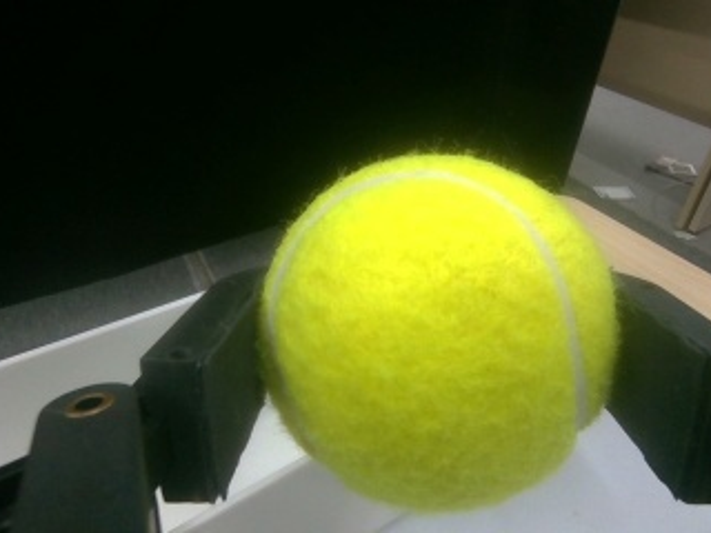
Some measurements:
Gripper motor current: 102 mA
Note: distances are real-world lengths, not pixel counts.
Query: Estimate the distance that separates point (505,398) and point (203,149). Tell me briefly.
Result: Straight line: 1126 mm.
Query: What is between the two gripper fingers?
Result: A tennis ball is between the two gripper fingers.
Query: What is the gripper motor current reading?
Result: 102 mA
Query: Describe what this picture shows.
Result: A close-up of a fuzzy yellow tennis ball held between two dark gripper fingers, with white surfaces below and a large black area behind it.
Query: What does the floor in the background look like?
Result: The floor in the background is grey.
